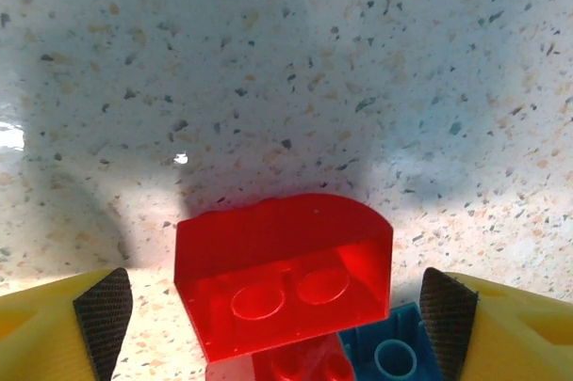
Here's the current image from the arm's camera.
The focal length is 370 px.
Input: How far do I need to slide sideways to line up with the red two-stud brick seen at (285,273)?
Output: 0.002 m right
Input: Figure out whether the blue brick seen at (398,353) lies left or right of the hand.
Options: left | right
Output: right
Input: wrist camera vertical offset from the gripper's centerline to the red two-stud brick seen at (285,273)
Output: 0.013 m up
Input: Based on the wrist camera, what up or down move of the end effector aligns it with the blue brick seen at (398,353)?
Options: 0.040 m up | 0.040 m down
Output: 0.040 m down
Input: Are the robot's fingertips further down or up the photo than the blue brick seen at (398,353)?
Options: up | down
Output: up
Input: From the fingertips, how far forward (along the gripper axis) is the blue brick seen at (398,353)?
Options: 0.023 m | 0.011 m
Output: 0.011 m
